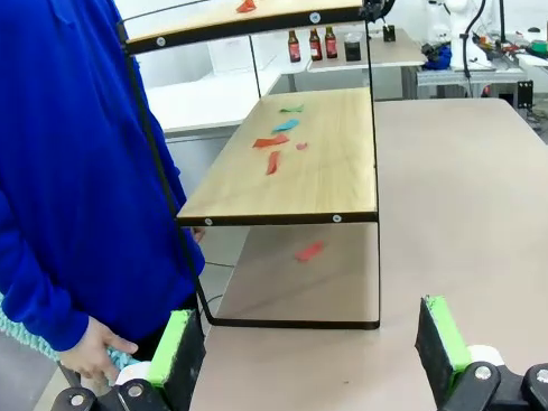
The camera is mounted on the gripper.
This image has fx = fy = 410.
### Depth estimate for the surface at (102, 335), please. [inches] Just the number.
22.5

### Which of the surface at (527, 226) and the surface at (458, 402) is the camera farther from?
surface at (527, 226)

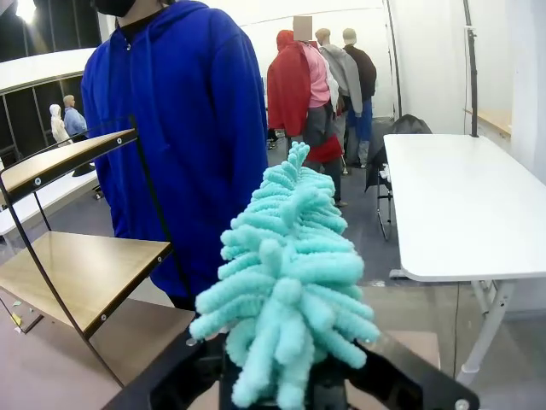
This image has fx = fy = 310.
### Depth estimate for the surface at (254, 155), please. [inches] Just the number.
25.5

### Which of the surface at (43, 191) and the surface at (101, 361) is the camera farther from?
surface at (43, 191)

